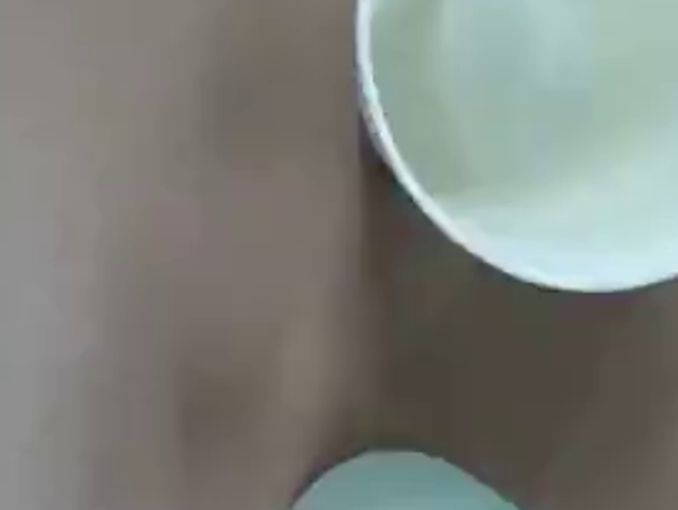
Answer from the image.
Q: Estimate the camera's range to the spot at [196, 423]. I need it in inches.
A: 9.1
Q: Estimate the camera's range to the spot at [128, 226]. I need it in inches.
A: 8.9
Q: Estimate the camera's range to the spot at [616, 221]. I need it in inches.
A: 7.2
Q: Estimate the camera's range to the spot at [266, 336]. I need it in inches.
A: 9.1
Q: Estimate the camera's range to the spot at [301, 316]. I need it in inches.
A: 9.1
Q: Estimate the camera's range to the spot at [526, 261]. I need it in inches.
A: 6.2
